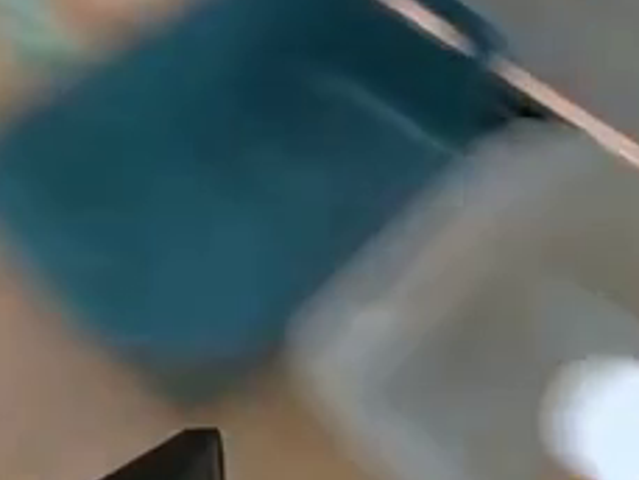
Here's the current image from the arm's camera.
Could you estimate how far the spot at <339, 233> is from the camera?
About 40.7 cm
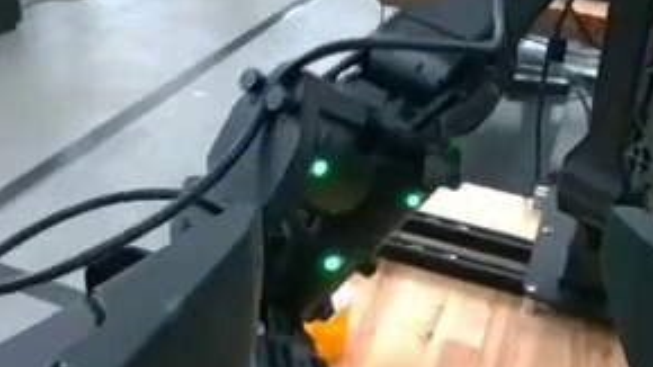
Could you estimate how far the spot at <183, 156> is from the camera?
About 258.0 cm
